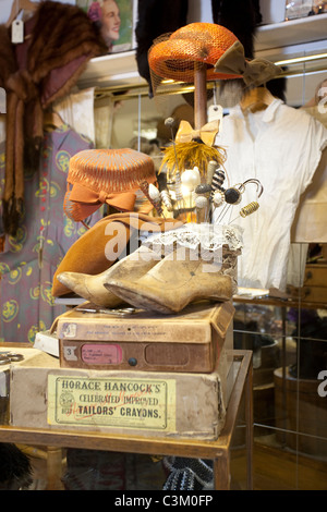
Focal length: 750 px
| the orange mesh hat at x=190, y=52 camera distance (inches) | 68.1 |
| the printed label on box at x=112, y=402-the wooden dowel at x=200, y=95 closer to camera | printed label on box |
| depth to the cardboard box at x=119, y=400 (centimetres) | 125.1 |
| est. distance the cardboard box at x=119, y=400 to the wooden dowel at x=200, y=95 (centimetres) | 77.3 |
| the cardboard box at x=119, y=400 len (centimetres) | 36.3 |
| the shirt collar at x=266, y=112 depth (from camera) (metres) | 2.232 |
